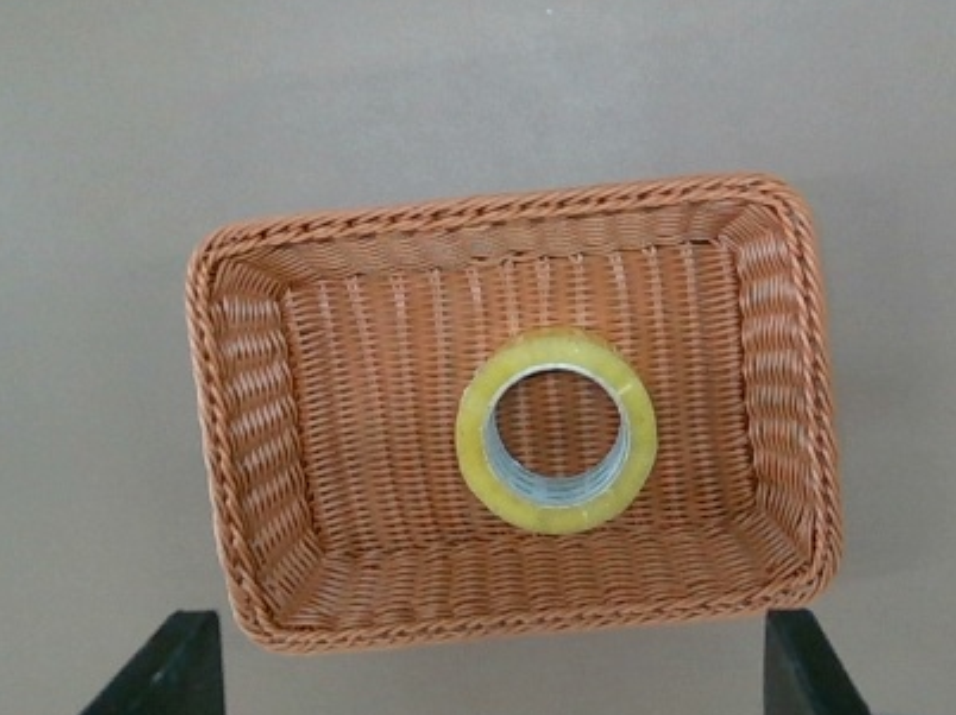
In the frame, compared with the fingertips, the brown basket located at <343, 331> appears higher.
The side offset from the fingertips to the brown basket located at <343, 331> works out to 119 mm to the left.
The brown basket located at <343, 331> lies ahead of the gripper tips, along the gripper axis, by 398 mm.
